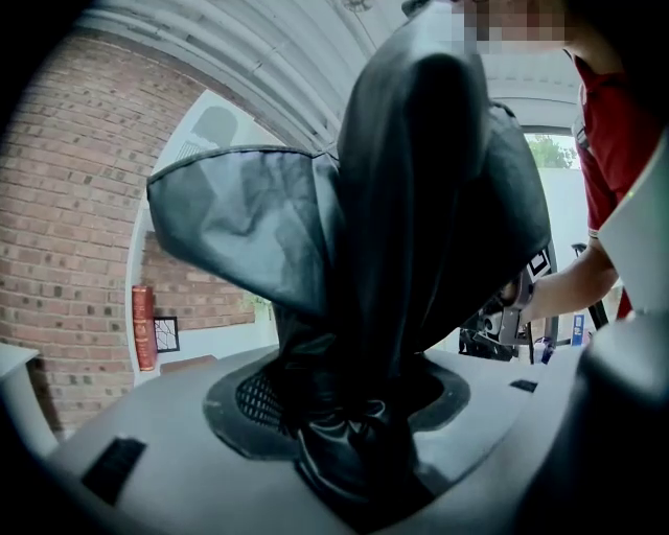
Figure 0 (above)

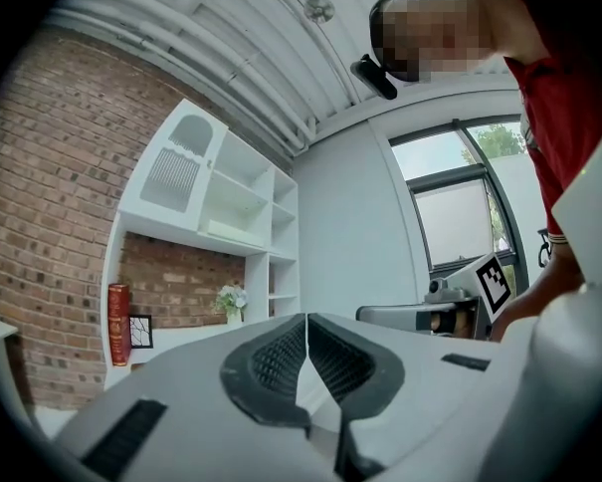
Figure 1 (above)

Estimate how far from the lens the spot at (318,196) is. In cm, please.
150.3 centimetres
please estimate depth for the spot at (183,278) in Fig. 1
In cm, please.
69.6 centimetres
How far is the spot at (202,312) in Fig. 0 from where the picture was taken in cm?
65.3 centimetres
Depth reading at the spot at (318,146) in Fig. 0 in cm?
151.6 centimetres
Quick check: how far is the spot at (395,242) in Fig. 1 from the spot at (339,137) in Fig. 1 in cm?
136.5 centimetres
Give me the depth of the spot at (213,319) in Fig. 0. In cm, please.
70.0 centimetres
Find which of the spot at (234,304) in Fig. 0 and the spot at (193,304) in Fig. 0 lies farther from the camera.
the spot at (234,304) in Fig. 0
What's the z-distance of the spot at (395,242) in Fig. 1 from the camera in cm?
103.3 centimetres
